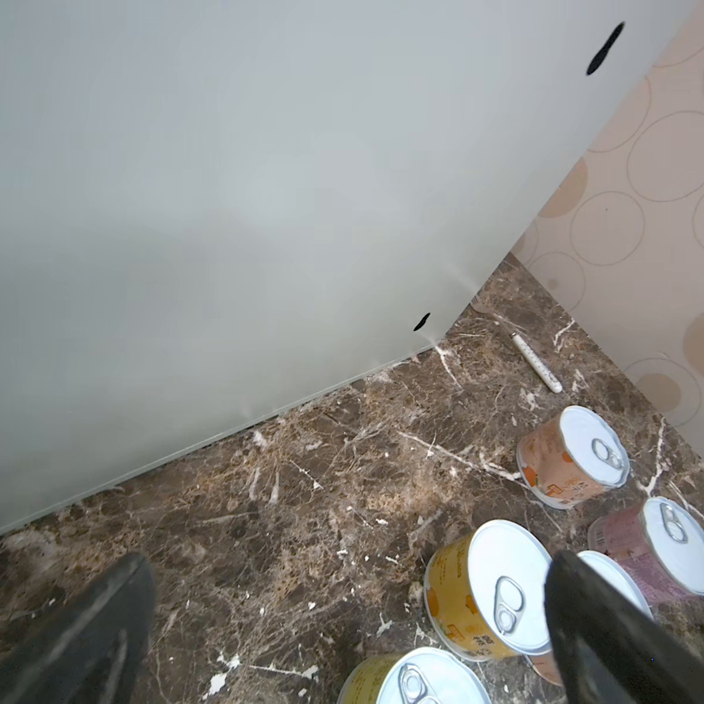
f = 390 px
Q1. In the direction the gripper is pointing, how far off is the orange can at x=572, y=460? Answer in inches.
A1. 8.1 inches more.

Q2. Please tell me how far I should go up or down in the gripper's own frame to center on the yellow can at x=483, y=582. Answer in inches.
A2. In the gripper frame, the vertical correction needed to align with the yellow can at x=483, y=582 is 6.0 inches down.

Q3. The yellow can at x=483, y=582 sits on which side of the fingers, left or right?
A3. For the yellow can at x=483, y=582, it's right.

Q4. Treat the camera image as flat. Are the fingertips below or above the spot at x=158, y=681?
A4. In the camera image, the fingertips are above the spot at x=158, y=681.

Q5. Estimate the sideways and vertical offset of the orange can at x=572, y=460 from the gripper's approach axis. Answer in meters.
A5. To center the orange can at x=572, y=460 on the tool axis, the gripper moves 0.203 meters to the right and 0.150 meters down.

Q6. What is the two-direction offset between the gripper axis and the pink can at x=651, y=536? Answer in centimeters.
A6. Aligning the claw with the pink can at x=651, y=536 in the end effector's frame takes 25.7 centimeters to the right and 18.9 centimeters down.

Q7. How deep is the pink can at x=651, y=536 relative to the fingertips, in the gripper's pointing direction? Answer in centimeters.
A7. Roughly 16.4 centimeters.

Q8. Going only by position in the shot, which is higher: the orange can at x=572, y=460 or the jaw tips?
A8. In the shot, the orange can at x=572, y=460 appears higher than the jaw tips.

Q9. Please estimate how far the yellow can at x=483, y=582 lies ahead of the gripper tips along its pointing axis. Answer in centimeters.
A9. I'd say 10.3 centimeters.

